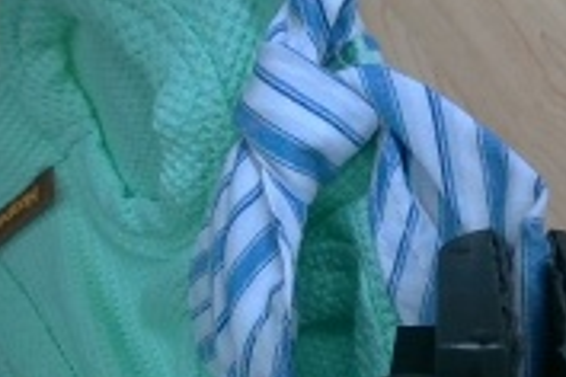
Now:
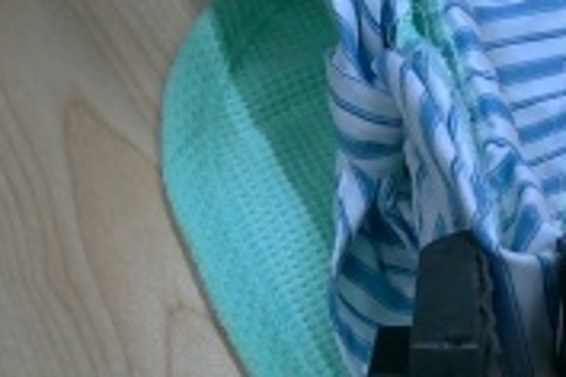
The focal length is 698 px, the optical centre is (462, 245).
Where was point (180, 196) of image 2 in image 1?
out of view
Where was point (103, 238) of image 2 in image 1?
out of view
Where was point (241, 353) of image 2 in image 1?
out of view
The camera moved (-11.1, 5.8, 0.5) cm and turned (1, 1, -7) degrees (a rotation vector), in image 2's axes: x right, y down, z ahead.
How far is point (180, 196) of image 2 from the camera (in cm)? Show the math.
Same point in image 1: out of view, so can't triangulate
Depth by eye ≈ 15.3 cm
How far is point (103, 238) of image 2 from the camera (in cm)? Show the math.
Same point in image 1: out of view, so can't triangulate
Depth by eye ≈ 14.9 cm
